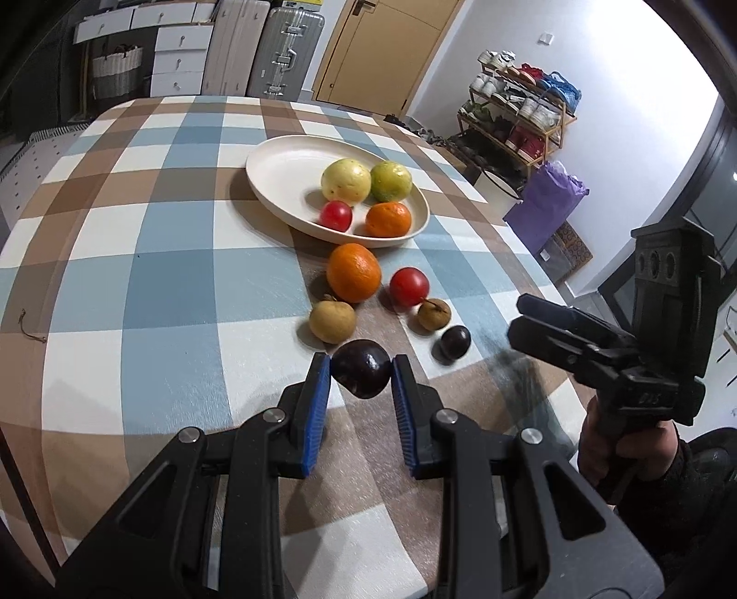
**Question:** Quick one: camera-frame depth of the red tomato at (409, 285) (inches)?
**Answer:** About 9.5 inches.

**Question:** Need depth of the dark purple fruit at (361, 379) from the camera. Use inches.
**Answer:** I'd say 4.8 inches.

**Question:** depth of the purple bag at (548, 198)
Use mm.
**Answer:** 1304 millimeters.

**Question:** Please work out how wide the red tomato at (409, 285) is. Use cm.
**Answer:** Maybe 3.8 centimeters.

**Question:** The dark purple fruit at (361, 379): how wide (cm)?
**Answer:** 2.8 centimeters

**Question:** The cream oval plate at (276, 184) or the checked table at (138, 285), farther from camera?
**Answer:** The cream oval plate, by depth.

